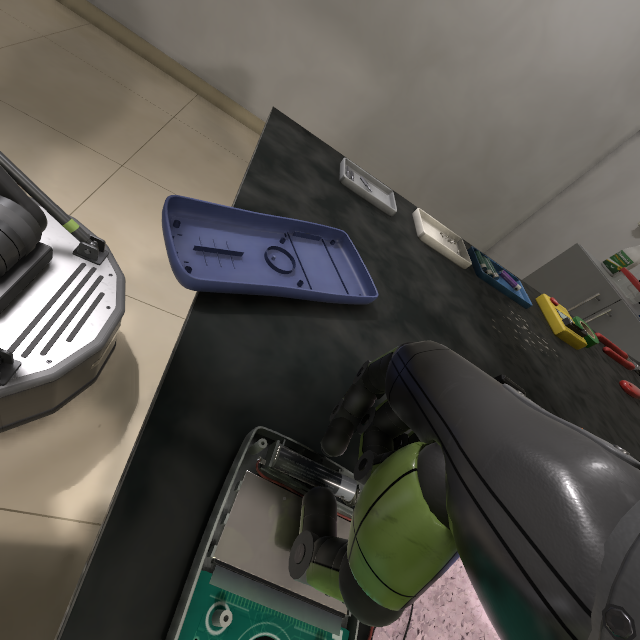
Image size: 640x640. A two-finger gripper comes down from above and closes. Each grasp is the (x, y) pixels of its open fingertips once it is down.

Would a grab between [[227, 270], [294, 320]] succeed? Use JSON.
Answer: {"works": false, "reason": "off_balance"}

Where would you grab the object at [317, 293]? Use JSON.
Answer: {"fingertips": [[252, 206], [313, 253]]}

